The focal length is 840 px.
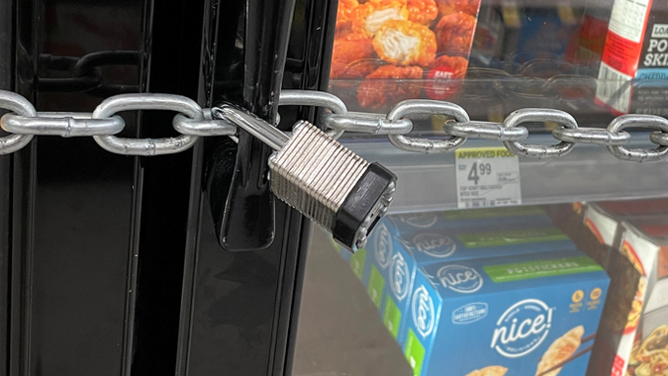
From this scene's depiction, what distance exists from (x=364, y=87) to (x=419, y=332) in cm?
37

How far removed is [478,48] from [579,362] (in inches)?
21.0

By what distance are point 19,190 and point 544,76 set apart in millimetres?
718

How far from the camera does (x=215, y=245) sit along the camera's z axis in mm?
734

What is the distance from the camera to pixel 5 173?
0.69 meters

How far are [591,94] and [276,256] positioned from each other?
57 centimetres

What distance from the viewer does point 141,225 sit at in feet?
2.46

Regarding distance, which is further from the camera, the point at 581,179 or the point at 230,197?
the point at 581,179

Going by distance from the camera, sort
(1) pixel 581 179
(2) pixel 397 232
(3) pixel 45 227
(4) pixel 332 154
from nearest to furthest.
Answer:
(4) pixel 332 154 < (3) pixel 45 227 < (1) pixel 581 179 < (2) pixel 397 232

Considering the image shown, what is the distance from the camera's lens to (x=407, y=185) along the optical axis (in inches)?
37.1

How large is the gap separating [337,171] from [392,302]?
0.71 meters

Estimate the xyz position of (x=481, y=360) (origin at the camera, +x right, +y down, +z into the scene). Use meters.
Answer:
(0.21, 0.25, 1.22)

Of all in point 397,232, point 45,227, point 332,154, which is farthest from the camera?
point 397,232

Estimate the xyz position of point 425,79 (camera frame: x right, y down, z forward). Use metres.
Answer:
(0.12, -0.14, 1.06)

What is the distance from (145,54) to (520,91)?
561 millimetres

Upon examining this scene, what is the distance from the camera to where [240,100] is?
0.63 meters

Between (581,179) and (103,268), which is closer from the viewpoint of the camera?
(103,268)

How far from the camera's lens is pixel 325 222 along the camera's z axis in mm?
548

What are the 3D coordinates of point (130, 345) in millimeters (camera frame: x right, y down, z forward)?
(-179, 139, 778)

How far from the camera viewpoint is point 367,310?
4.20 ft

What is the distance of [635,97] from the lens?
3.59ft

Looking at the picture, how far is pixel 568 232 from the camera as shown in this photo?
135 centimetres

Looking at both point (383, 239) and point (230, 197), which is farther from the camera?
point (383, 239)
